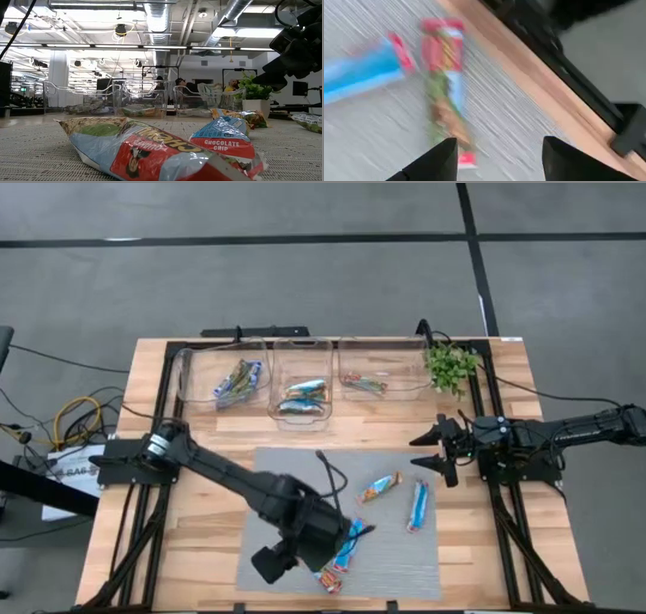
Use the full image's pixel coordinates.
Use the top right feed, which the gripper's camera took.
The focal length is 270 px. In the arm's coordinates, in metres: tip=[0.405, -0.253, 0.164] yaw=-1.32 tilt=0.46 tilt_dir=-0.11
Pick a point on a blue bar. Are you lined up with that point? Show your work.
Blue bar: pixel (325, 83)
Going straight down, the gripper lands at: (459, 134)
Gap right in the picture ≈ -0.127 m
Gap up in the picture ≈ 0.048 m
Picture right, in the arm's axes = (cos(yaw), sin(yaw)) = (cos(-1.32), sin(-1.32)) = (0.248, -0.969)
Picture up, in the arm's axes = (-sin(yaw), cos(yaw)) = (0.969, 0.248)
Move = gap right × picture right + gap up × picture up = -0.127 × (0.248, -0.969) + 0.048 × (0.969, 0.248) = (0.015, 0.135) m
Target = tip + move = (0.405, -0.253) + (0.015, 0.135) = (0.420, -0.118) m
Length of the move = √(0.015² + 0.135²) = 0.136 m
Lined up (within 0.02 m)? 0.136 ≥ 0.02, so no
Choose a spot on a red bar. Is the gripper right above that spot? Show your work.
Red bar: pixel (446, 93)
Going straight down, the gripper lands at: (459, 134)
Gap right in the picture ≈ -0.015 m
Gap up in the picture ≈ 0.040 m
Picture right, in the arm's axes = (cos(yaw), sin(yaw)) = (cos(-1.32), sin(-1.32)) = (0.248, -0.969)
Picture up, in the arm's axes = (-sin(yaw), cos(yaw)) = (0.969, 0.248)
Move = gap right × picture right + gap up × picture up = -0.015 × (0.248, -0.969) + 0.040 × (0.969, 0.248) = (0.035, 0.024) m
Target = tip + move = (0.405, -0.253) + (0.035, 0.024) = (0.440, -0.229) m
Length of the move = √(0.035² + 0.024²) = 0.042 m
Lined up (within 0.02 m)? 0.042 ≥ 0.02, so no
